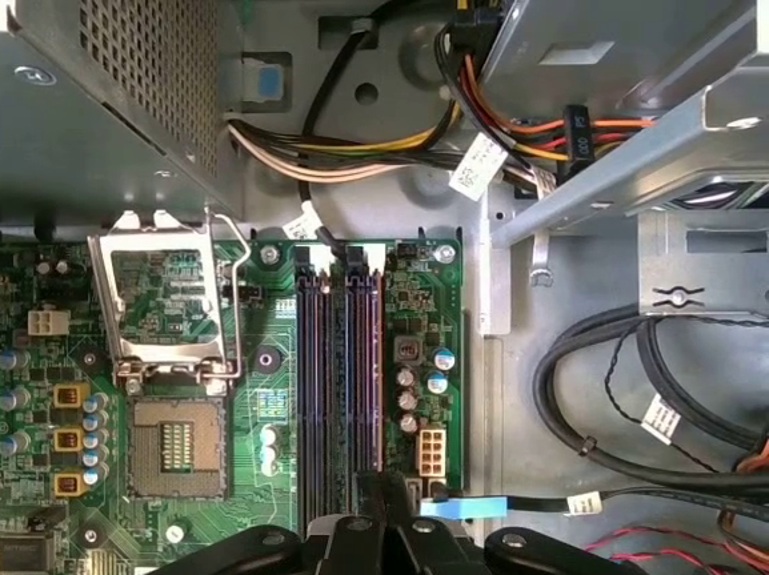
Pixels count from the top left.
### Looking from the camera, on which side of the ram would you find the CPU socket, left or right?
left

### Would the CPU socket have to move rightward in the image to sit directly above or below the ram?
yes

